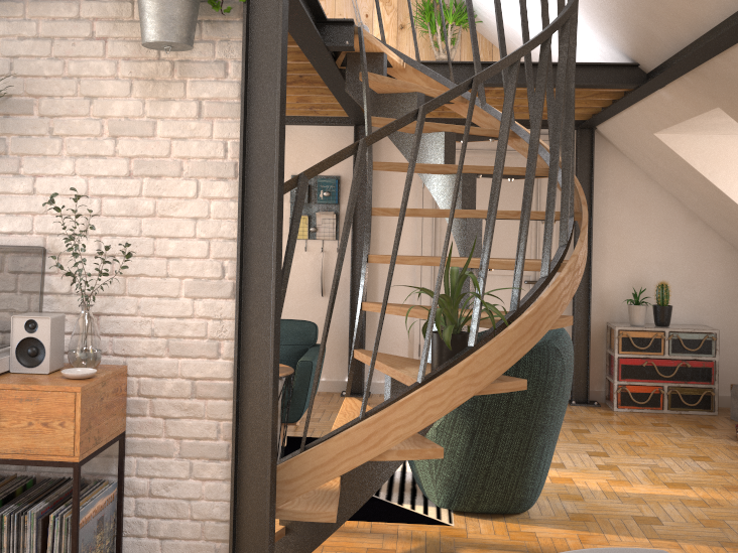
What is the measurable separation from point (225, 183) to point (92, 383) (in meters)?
0.82

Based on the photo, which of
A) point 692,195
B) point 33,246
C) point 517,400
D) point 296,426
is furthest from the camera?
point 692,195

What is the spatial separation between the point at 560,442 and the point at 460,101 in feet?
8.50

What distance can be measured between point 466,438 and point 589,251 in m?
3.56

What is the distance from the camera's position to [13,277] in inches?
126

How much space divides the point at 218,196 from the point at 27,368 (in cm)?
85

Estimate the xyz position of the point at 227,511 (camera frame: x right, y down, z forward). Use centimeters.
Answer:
(-50, 83, 322)

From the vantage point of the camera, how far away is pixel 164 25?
9.44 ft

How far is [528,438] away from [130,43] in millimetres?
2736

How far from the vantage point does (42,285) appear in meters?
3.19

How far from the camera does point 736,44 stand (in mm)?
4108

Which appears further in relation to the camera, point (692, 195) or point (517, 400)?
point (692, 195)

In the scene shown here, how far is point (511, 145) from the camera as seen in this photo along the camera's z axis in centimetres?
500

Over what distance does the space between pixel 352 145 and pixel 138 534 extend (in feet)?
5.24

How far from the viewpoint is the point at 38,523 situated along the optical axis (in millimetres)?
2813

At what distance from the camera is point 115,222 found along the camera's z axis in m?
3.19

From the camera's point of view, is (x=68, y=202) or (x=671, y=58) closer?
(x=68, y=202)

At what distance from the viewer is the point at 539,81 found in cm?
366

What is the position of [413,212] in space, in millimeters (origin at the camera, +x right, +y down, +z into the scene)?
(217, -314, 4319)

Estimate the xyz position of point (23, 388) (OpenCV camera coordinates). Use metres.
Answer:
(-1.07, 0.34, 2.77)

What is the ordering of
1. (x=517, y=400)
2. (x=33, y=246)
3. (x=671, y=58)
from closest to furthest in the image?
1. (x=33, y=246)
2. (x=517, y=400)
3. (x=671, y=58)

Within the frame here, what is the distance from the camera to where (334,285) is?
3.32m
